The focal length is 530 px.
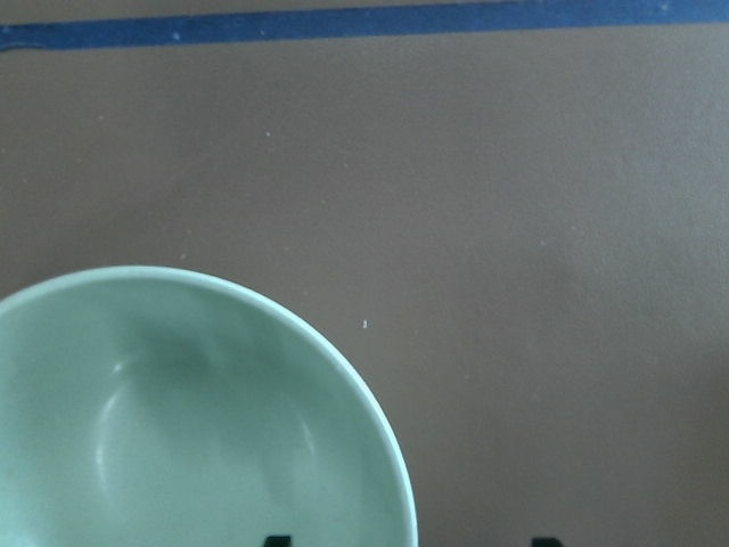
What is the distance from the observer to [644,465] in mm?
180

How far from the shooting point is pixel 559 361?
181 millimetres

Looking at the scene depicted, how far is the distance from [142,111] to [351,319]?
0.102 meters

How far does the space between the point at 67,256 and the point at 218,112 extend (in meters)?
0.072

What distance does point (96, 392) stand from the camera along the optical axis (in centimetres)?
16.6

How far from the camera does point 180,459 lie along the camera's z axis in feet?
0.573

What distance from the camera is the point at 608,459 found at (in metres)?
0.181

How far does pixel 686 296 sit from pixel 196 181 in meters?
0.173

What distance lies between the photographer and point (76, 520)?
16.8 centimetres

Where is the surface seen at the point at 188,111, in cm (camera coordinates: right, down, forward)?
(-6.1, -5.5, 18.2)

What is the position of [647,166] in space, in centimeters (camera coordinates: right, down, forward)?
(9.6, -3.6, 18.0)

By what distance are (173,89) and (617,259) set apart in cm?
16.4

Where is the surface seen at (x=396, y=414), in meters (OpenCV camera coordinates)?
(0.011, 0.049, 0.181)

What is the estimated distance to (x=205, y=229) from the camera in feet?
0.596

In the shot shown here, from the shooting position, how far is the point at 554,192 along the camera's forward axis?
0.592 ft

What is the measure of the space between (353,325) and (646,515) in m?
0.120

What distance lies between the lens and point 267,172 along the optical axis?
0.181m

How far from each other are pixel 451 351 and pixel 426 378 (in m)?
0.013
